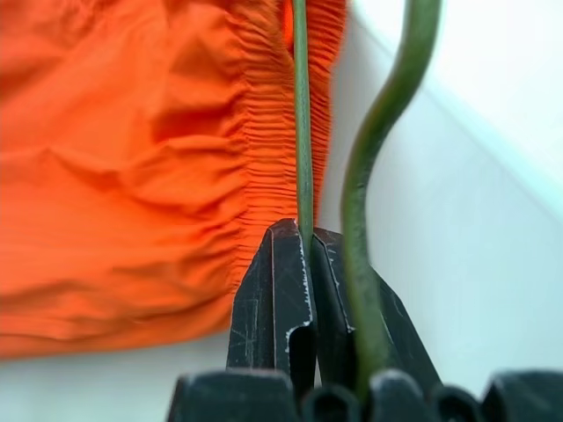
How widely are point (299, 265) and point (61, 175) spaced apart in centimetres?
15.7

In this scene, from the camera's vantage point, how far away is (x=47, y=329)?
0.143 meters

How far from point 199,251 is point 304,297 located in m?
0.065

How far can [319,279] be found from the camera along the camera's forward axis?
0.232ft

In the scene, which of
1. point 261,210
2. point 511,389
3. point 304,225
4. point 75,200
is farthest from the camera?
point 75,200

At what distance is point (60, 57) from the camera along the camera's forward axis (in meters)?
0.197

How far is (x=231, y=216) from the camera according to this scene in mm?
118

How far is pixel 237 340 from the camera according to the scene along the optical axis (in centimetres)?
6.0

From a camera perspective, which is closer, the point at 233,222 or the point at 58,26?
the point at 233,222

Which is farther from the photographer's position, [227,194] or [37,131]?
[37,131]

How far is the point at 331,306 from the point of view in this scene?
0.064 m

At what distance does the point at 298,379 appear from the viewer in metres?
0.060

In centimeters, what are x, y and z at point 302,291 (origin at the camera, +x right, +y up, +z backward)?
(0.4, -1.5, -6.4)

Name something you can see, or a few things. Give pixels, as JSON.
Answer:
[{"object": "thin wire hanger", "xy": [303, 132]}]

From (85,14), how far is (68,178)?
10.5 centimetres

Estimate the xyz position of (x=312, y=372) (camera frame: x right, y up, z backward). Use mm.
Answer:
(6, -30, -63)

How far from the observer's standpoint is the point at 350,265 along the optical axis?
6.8cm
